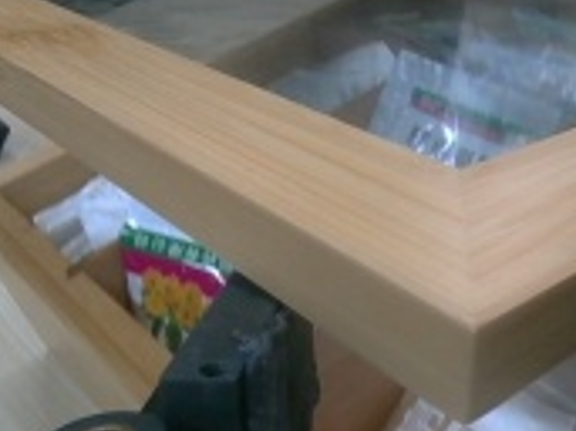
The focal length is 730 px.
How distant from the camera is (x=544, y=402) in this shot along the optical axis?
0.16 metres

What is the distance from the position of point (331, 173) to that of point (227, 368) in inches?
1.06

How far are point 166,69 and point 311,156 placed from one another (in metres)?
0.05

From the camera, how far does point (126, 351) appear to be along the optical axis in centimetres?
17.7

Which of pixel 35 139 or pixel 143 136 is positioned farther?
pixel 35 139

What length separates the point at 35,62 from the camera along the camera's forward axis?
5.56 inches

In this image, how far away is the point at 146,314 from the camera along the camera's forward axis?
208 millimetres

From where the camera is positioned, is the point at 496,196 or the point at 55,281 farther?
the point at 55,281

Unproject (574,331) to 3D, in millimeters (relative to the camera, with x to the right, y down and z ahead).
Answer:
(29, 12, 70)

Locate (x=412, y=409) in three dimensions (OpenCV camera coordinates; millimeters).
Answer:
(32, 50, 184)

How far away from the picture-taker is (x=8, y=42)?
0.16m

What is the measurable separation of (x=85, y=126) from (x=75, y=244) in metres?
0.12

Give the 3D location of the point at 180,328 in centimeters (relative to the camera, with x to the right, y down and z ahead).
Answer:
(-2.8, 3.1, 20.4)

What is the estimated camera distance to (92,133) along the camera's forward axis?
0.12 metres

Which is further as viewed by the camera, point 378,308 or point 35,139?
point 35,139

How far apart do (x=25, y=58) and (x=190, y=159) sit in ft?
0.21

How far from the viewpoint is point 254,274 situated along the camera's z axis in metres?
0.09

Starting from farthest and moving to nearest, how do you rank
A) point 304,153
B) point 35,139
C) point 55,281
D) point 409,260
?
point 35,139, point 55,281, point 304,153, point 409,260

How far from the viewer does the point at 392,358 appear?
7.1 centimetres

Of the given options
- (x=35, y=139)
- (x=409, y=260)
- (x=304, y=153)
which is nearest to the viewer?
(x=409, y=260)

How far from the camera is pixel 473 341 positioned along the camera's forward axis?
2.39 inches

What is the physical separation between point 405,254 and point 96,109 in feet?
0.18

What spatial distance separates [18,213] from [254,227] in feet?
0.65
